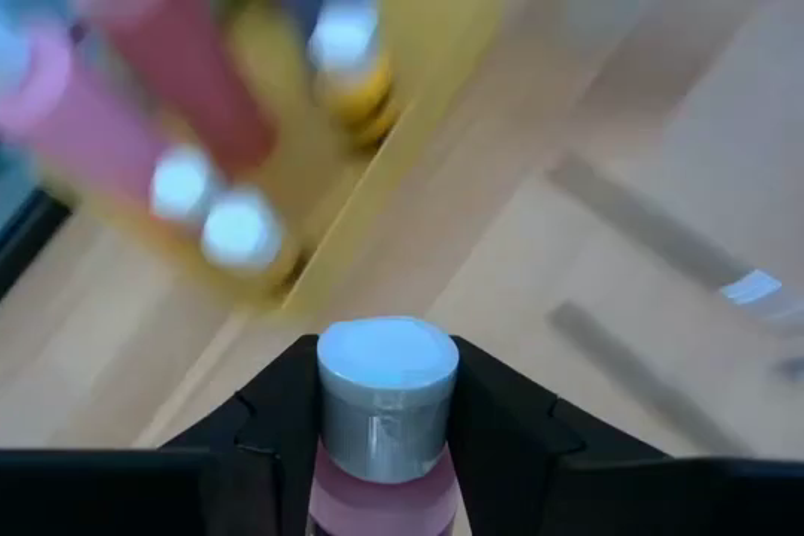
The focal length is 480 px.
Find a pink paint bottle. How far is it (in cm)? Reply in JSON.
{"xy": [42, 103], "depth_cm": 18.5}
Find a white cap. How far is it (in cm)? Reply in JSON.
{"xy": [188, 180], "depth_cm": 20.3}
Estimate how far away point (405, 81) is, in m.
0.303
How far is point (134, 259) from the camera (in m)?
0.316
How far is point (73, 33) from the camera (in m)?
0.188
